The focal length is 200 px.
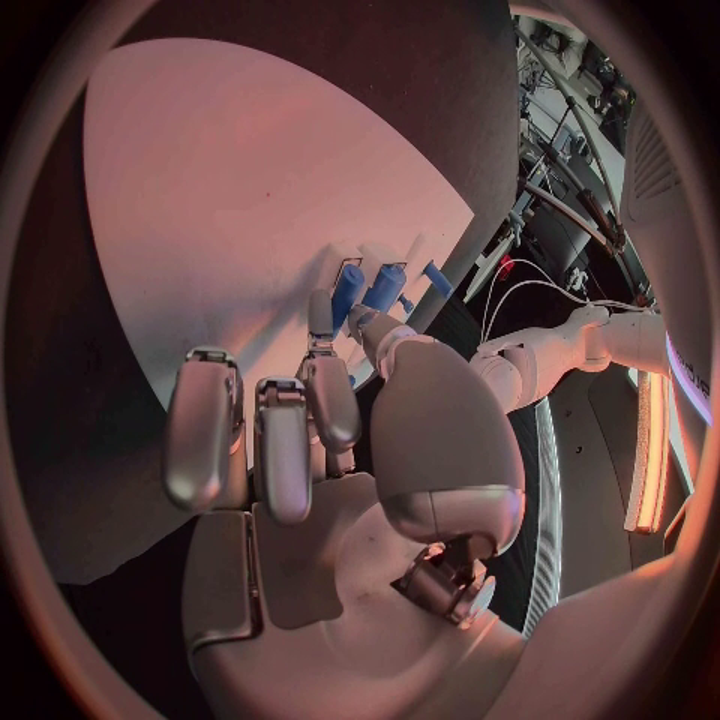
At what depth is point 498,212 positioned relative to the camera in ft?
1.232

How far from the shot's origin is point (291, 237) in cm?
9.2

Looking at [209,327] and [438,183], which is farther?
[438,183]

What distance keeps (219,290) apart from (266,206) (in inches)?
1.47

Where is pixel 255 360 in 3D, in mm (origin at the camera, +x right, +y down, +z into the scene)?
(-72, 1, 135)

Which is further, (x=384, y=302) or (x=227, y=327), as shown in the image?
(x=384, y=302)

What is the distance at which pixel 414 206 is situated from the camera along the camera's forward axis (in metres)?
0.146

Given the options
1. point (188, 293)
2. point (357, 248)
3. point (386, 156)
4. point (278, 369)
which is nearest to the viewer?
point (188, 293)

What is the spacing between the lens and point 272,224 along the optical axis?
0.079m

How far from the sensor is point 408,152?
10.1 centimetres

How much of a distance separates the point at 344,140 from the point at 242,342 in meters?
0.106

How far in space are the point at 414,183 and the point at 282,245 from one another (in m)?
0.106

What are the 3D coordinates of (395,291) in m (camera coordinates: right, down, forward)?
(0.030, -0.041, 0.149)

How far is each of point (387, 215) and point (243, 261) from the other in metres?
0.102

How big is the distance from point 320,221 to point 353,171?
0.028 meters

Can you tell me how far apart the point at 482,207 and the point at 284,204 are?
35.9 centimetres

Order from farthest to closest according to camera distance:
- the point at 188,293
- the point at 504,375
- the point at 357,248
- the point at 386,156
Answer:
1. the point at 504,375
2. the point at 357,248
3. the point at 386,156
4. the point at 188,293

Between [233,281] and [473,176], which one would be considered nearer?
[233,281]

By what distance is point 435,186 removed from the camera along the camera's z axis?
14.6 centimetres

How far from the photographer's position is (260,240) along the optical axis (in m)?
0.080

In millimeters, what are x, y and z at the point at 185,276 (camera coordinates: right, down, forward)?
(-69, -27, 62)

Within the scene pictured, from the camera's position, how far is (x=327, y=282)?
127mm

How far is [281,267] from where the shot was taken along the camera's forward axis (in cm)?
10.0
